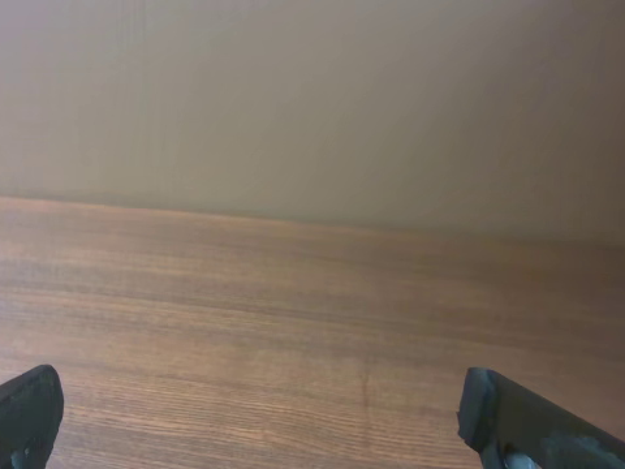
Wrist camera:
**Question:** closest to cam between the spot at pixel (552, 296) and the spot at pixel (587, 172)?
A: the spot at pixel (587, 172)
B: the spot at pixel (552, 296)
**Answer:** B

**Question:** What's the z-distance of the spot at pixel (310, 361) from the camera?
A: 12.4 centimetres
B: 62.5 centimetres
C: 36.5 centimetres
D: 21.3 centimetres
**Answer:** C

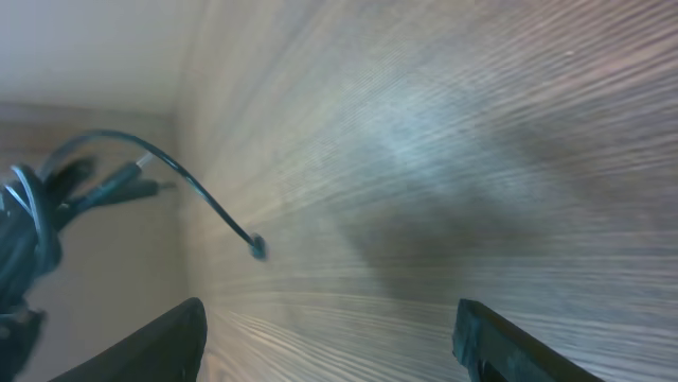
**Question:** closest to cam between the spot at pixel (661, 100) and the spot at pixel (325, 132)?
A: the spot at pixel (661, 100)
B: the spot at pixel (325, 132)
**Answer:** A

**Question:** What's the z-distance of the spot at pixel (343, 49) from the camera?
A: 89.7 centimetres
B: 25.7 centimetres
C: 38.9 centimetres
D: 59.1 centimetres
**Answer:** B

